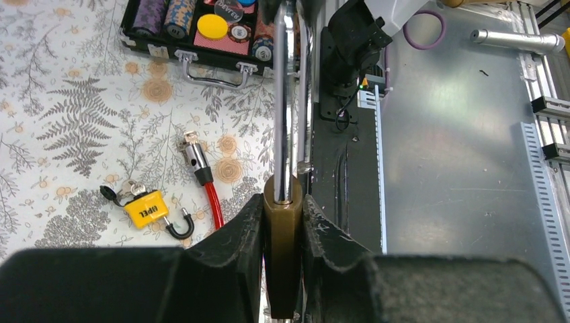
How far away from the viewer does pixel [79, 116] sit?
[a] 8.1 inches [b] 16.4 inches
b
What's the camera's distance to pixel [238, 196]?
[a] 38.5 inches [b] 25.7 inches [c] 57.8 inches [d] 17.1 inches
d
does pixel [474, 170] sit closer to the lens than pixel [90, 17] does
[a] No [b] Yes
a
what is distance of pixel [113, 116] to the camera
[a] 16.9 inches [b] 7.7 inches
a
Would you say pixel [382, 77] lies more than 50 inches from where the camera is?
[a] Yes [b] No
b
